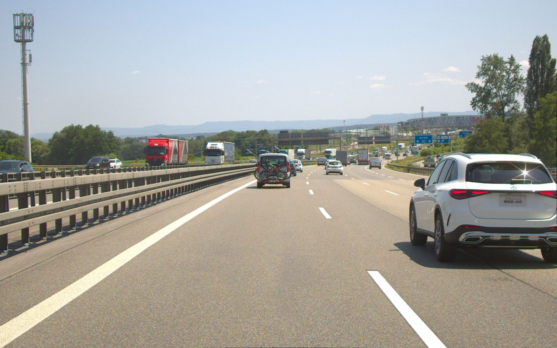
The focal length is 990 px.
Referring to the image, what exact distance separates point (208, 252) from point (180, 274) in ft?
9.68

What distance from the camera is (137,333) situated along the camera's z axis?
8.91 metres

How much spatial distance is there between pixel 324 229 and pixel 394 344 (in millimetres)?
13240

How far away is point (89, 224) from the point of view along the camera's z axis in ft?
74.0

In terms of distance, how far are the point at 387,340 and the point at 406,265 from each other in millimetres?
6194

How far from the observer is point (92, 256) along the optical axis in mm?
15404

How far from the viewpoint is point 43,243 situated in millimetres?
17787

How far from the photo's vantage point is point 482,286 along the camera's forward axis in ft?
40.4

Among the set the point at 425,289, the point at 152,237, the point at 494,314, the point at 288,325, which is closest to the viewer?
the point at 288,325

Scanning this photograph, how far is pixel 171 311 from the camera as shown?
33.2ft

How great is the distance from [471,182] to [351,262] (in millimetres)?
2525

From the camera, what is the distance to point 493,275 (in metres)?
13.4

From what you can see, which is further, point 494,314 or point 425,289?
point 425,289

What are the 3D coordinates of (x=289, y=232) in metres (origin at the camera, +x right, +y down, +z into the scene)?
(0.28, 1.27, 20.49)

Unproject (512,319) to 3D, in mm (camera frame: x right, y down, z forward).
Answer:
(2291, 1441, 9665)

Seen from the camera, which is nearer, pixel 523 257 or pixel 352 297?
pixel 352 297

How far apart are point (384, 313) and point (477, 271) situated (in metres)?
3.84

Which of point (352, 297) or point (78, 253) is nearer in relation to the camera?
point (352, 297)

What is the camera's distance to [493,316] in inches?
391

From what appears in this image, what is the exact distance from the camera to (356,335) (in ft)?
28.8

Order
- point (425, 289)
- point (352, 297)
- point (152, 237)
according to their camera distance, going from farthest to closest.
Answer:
point (152, 237)
point (425, 289)
point (352, 297)

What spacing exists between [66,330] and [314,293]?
353 cm

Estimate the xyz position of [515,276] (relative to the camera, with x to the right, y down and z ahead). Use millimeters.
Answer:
(3176, 1393, 13195)
